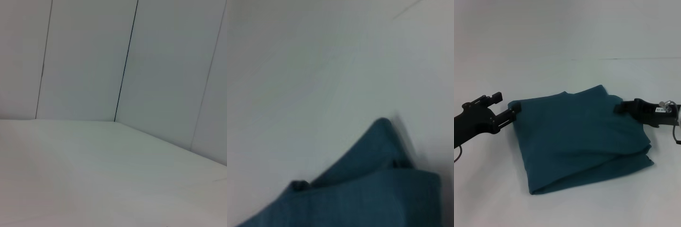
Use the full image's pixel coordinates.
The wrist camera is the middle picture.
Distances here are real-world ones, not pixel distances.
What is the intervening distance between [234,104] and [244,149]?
115mm

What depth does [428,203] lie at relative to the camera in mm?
222

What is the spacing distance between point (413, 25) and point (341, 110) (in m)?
0.105

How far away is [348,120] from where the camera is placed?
323mm

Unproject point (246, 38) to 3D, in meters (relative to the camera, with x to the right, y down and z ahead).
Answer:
(-0.176, -0.140, 0.616)

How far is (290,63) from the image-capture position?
1.488 feet

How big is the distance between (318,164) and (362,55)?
119 mm

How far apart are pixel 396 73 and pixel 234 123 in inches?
11.95

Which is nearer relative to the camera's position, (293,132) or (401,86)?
(401,86)

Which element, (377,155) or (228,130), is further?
(228,130)

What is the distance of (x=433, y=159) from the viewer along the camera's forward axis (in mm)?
242

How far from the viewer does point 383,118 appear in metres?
0.286

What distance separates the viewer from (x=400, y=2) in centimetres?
33.3

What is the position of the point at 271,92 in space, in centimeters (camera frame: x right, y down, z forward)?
(-9.6, -2.9, 46.0)

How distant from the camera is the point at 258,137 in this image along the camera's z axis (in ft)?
1.441

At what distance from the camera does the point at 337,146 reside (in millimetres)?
319

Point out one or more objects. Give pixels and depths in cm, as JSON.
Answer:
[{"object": "white desk", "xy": [289, 69], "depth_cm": 44.8}]
